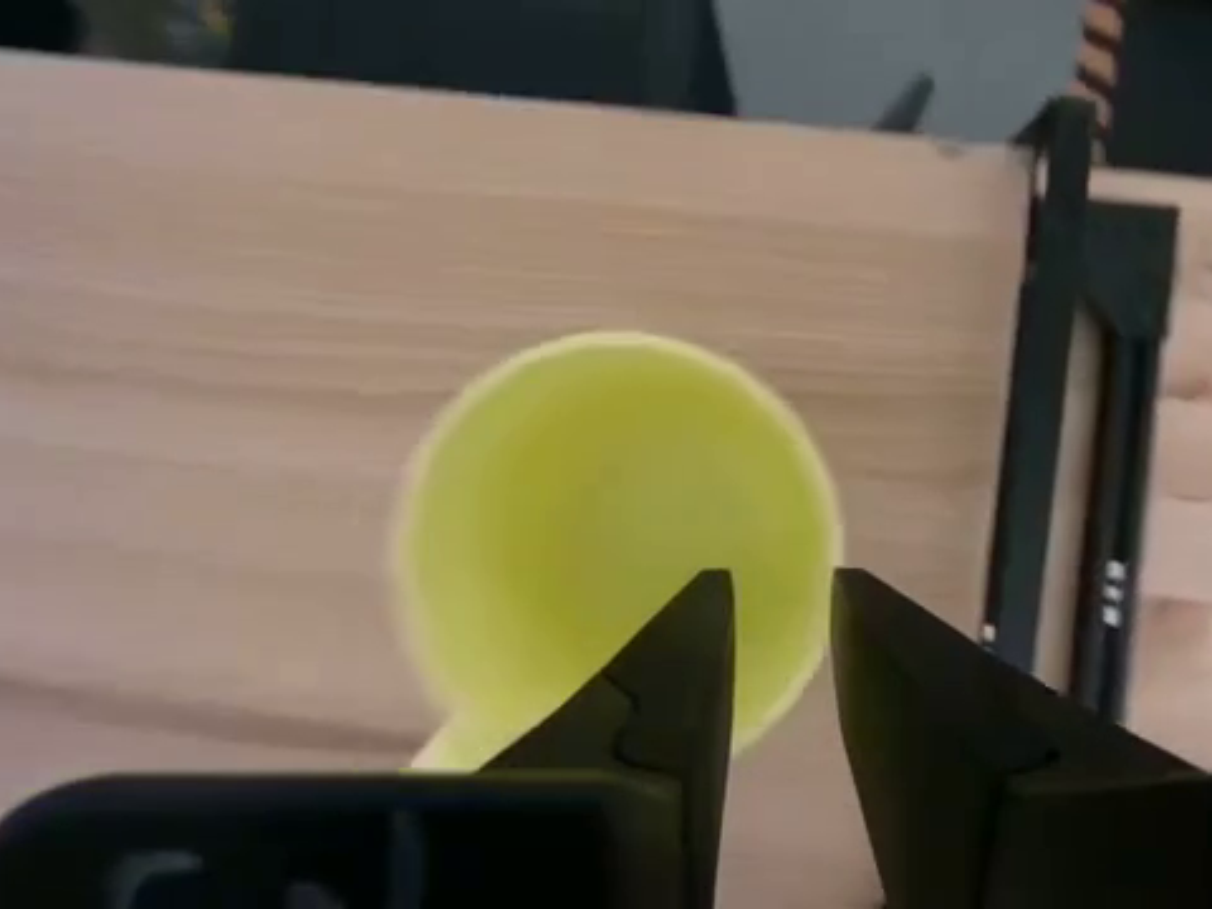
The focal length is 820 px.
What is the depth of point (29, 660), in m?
0.259
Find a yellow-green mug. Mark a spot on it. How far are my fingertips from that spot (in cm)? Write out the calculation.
Where the fingertips would meet: pixel (797, 600), depth ≈ 10.9 cm
Yellow-green mug: pixel (617, 470), depth ≈ 17.7 cm
Forward = object depth - fingertip depth = 17.7 - 10.9 = 6.8 cm
Right of the fingertips ≈ -3.2 cm
Down from the fingertips ≈ -1.6 cm
Distance = √(forward² + right² + down²) = √(6.8² + (-3.2)² + (-1.6)²) = 7.7 cm
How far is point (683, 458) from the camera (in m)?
0.176
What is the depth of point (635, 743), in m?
0.062
